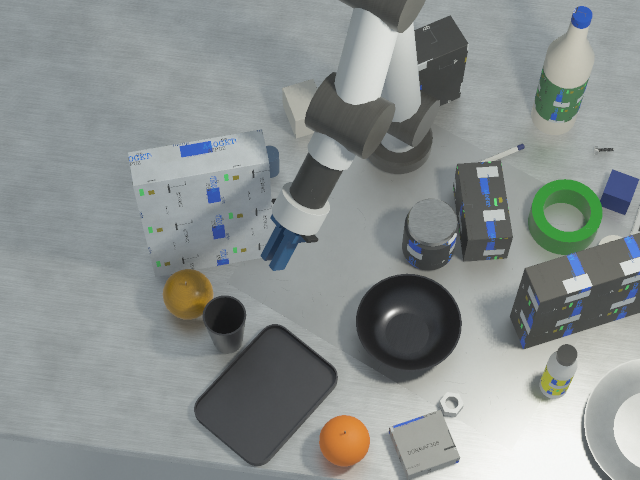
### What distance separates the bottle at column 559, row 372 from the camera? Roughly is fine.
7 feet

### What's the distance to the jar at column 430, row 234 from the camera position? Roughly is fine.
7 feet

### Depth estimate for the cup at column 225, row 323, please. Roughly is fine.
7 feet

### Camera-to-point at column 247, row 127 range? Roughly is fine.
8 feet

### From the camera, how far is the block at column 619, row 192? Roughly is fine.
8 feet

